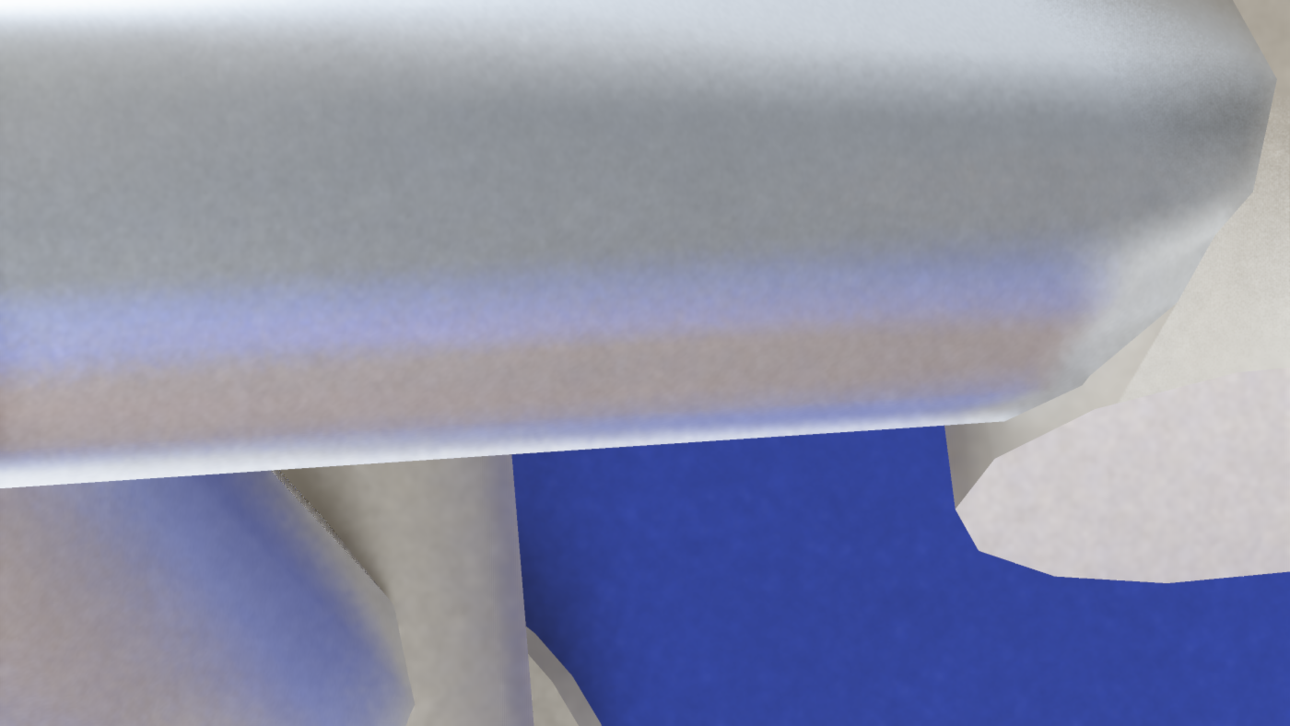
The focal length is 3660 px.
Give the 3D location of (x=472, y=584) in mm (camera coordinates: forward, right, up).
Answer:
(557, -26, -34)

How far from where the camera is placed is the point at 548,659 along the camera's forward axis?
643mm

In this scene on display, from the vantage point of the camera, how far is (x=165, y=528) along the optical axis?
0.438 m

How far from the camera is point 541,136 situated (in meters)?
0.402

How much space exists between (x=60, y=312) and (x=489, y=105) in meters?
0.058

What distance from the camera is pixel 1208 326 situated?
18.86 inches

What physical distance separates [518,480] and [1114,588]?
11.3cm

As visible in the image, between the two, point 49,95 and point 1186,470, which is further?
point 1186,470

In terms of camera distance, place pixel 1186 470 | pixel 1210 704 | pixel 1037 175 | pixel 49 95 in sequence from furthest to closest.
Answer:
pixel 1210 704 → pixel 1186 470 → pixel 1037 175 → pixel 49 95

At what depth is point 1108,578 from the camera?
55.1 centimetres

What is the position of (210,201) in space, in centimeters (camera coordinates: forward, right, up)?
(37.2, -4.4, 1.6)

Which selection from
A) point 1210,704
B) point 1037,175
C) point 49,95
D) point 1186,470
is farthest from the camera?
point 1210,704

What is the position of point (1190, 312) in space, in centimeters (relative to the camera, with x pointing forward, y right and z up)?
(48.1, 7.2, 0.7)

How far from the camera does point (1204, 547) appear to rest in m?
0.541

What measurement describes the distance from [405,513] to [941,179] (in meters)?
0.135

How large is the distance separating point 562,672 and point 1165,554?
13.8cm

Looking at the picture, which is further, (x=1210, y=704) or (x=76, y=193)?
(x=1210, y=704)

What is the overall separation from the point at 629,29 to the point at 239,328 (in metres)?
0.064

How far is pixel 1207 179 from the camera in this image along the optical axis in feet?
1.570

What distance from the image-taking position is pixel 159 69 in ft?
1.211

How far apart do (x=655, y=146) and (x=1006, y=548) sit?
140mm

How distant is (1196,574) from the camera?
0.553m

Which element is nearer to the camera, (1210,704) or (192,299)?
(192,299)
